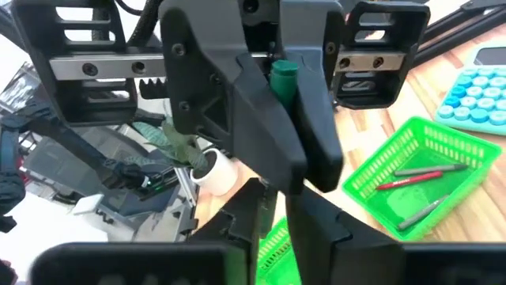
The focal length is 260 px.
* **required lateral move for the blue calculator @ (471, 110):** Right.
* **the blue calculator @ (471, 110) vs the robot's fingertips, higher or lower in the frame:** Higher.
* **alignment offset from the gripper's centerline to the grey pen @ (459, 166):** 0.27 m right; 0.09 m down.
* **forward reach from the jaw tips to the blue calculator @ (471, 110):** 0.26 m.
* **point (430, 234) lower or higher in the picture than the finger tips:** Lower.
